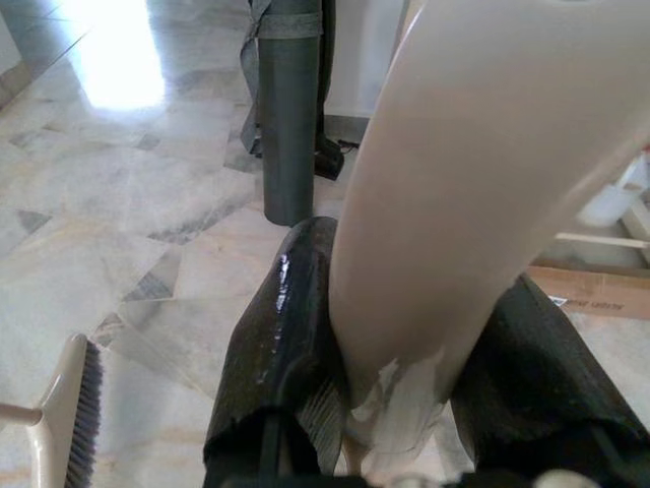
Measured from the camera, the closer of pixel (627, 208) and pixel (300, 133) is pixel (300, 133).
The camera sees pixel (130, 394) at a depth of 0.771 m.
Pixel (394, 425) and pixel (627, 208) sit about 1.339 m from each other.
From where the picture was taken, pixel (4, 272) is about 0.926 m away.
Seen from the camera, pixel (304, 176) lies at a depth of 0.981 m.
